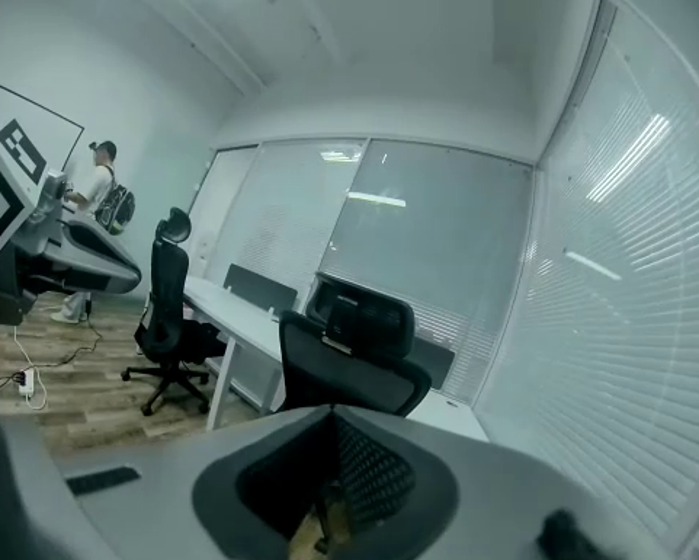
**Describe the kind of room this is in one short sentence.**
It is an office with pale walls, a wood-look floor and large glass panels with blinds.

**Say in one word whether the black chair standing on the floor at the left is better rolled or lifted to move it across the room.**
Rolled

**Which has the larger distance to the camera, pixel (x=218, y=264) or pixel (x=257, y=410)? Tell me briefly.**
I think pixel (x=218, y=264).

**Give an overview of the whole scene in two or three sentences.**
A wide-angle view shows an office with black high-backed chairs beside a white desk that has dark divider panels. On the left, a person in a cap and light clothing with a backpack stands near some equipment bearing black-and-white markers. Glass panels with blinds reflect the ceiling lights, and part of a grey device with a dark opening fills the foreground.

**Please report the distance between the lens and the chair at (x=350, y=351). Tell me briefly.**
0.6 metres from the camera.

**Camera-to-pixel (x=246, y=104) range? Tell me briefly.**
Estimated at 2.6 metres.

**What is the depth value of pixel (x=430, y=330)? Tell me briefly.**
1.3 metres from the camera.

